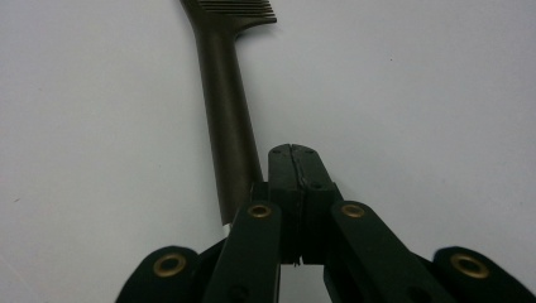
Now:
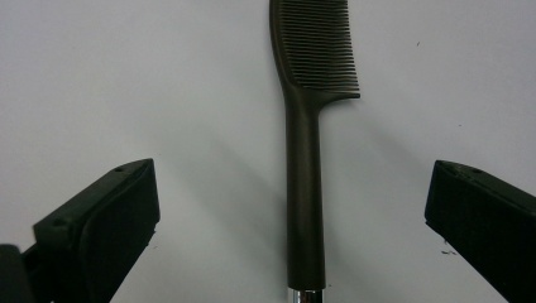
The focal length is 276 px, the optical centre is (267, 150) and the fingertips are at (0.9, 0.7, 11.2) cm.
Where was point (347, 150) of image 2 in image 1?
[268, 80]
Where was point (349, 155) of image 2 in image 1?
[271, 85]
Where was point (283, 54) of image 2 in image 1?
out of view
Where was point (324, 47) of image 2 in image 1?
out of view
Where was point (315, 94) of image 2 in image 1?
[226, 19]
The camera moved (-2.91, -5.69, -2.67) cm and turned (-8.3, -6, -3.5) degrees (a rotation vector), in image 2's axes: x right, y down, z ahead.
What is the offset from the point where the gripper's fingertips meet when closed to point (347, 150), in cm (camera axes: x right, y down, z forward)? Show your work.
Same point in image 1: (268, 80)
Lens distortion: small
Without the rotation = (268, 80) rotated by (8.3, 6, 3.5) degrees = (304, 36)
Disparity in y = 36 - 150 = -114 px
Pixels from centre = 36 - 150 = -114 px
Depth = (focal length · move down - pixels from centre · move ahead) / disparity = (276 · (-5.69) - (-114) · (-2.67)) / (-114) = (-1570.44 - 304.38) / (-114) = -1874.82 / (-114) = 16.4 cm
Right of the camera = (x - centre x) · depth / focal length = (347 - 267) · 16.4 / 276 = 4.8 cm
Down from the camera = (y - centre y) · depth / focal length = (150 - 150) · 16.4 / 276 = 0.0 cm
Offset = (right, down, depth) - fingertips = (4.8, 0.0, 16.4) - (0.9, 0.7, 11.2) = (3.9, -0.7, 5.2) cm
If I closed now, would that point be between the fingertips? no
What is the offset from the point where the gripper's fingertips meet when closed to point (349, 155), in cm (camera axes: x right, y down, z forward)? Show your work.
Same point in image 1: (271, 85)
Lens distortion: small
Without the rotation = (271, 85) rotated by (8.3, 6, 3.5) degrees = (306, 42)
Disparity in y = 42 - 155 = -113 px
Pixels from centre = 42 - 150 = -108 px
Depth = (focal length · move down - pixels from centre · move ahead) / disparity = (276 · (-5.69) - (-108) · (-2.67)) / (-113) = (-1570.44 - 288.36) / (-113) = -1858.8 / (-113) = 16.4 cm
Right of the camera = (x - centre x) · depth / focal length = (349 - 267) · 16.4 / 276 = 4.9 cm
Down from the camera = (y - centre y) · depth / focal length = (155 - 150) · 16.4 / 276 = 0.3 cm
Offset = (right, down, depth) - fingertips = (4.9, 0.3, 16.4) - (0.9, 0.7, 11.2) = (4.0, -0.4, 5.2) cm
If I closed now, would that point be between the fingertips? no
